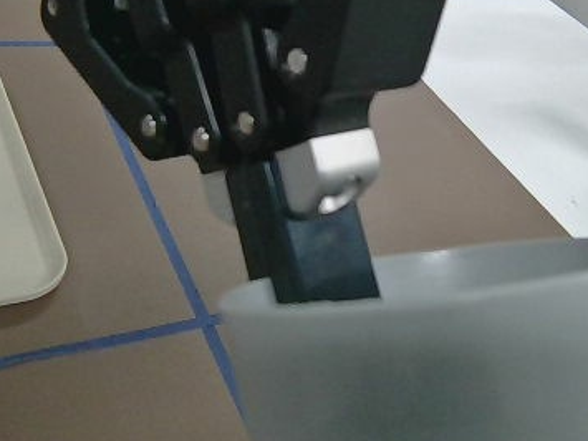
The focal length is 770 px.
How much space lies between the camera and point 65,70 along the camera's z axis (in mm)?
792

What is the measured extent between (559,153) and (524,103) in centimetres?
13.3

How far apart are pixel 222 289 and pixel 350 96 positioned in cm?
46.8

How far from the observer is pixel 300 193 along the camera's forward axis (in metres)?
0.161

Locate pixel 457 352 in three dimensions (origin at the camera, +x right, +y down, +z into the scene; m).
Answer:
(0.026, 0.021, 0.121)

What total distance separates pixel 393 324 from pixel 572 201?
37.67 inches

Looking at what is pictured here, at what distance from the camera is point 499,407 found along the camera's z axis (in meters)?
0.122

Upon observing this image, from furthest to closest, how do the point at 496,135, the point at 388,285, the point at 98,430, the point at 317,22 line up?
1. the point at 496,135
2. the point at 98,430
3. the point at 388,285
4. the point at 317,22

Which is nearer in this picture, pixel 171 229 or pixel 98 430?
pixel 98 430

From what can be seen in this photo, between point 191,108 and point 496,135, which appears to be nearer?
point 191,108

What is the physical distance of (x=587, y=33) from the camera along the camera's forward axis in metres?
1.498

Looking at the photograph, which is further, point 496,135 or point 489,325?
point 496,135

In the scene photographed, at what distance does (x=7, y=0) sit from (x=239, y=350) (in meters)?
0.831

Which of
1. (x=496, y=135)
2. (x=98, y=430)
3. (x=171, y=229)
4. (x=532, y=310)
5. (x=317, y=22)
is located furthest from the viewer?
(x=496, y=135)

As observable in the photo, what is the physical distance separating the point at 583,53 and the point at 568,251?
1.340 meters

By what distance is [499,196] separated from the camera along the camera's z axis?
0.792 meters

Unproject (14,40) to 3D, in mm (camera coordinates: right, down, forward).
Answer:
(-289, -187, 813)

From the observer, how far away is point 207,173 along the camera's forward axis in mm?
179

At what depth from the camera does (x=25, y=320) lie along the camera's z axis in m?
0.550

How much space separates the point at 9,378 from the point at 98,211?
17.2 cm

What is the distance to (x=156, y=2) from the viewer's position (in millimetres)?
173

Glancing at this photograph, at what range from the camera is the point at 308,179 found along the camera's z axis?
0.516ft

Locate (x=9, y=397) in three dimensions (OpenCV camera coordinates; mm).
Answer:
(-175, 108, 503)
